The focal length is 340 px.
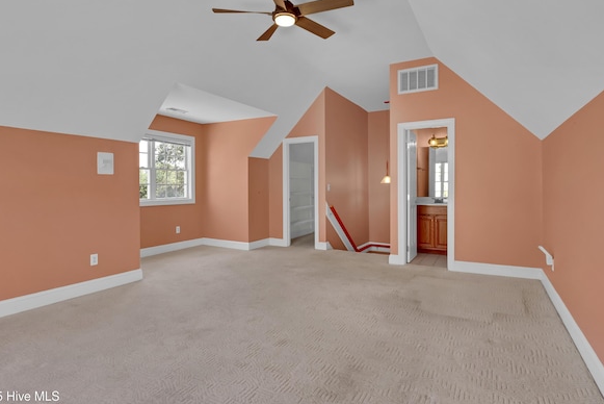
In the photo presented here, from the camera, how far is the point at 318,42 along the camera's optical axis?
4566 millimetres

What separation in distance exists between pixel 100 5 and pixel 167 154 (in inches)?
146

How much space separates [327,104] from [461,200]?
2.95m

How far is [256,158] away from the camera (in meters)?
6.55

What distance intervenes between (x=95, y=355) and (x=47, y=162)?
2187 millimetres

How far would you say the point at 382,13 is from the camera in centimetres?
377

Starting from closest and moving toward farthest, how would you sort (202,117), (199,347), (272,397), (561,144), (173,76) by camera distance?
(272,397) → (199,347) → (561,144) → (173,76) → (202,117)

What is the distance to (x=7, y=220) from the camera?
321cm

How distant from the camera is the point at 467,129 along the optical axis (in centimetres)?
468

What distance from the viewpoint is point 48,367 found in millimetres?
2295

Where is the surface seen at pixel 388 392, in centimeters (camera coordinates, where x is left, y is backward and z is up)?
(-51, -203, -112)

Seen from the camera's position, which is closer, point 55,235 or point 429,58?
point 55,235

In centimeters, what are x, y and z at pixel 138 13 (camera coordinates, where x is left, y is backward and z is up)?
(152, -308, 176)

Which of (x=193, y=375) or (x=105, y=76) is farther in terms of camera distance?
(x=105, y=76)

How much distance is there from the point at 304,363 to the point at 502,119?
402 cm

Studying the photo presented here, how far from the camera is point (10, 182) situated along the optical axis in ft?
10.6

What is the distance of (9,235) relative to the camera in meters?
3.23

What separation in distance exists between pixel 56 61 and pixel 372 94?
209 inches

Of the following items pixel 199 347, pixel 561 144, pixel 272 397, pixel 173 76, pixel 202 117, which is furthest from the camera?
pixel 202 117

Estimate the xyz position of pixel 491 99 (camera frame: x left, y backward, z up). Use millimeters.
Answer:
(-2476, -4422, 1343)

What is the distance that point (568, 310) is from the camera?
2910 mm

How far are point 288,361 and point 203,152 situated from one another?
536 centimetres

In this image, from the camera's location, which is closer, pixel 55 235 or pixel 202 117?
pixel 55 235
